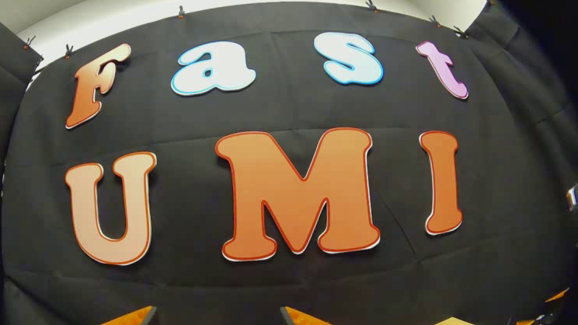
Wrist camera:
1. Does the gap between the lens and pixel (134, 103) exceed 100 centimetres? Answer yes or no.
No.
2. Check whether the distance from the camera to pixel (211, 20) exceeds 51 centimetres. Answer yes or no.
Yes.
3. Please estimate how far pixel (214, 277) lies from pixel (259, 313). [centimeters] Roughly is fine. Say it as you would aloud.
Sixteen centimetres.
4. Estimate the distance between the camera and pixel (265, 309). [centimeters] Roughly is fine. Say it as you would aloud.
Fifty-one centimetres.
5. Can you tell if pixel (214, 277) is closer to the camera than pixel (83, 92)? Answer yes or no.
Yes.
6. In three-dimensional space, how far apart are pixel (83, 92) and pixel (265, 309), in centimeters? Roughly is fine. Say it as you would aloud.
Ninety-five centimetres.
7. Need depth of pixel (259, 313) from the camera. [centimeters] Roughly is fine. Say it as you would aloud.
Fifty-one centimetres.
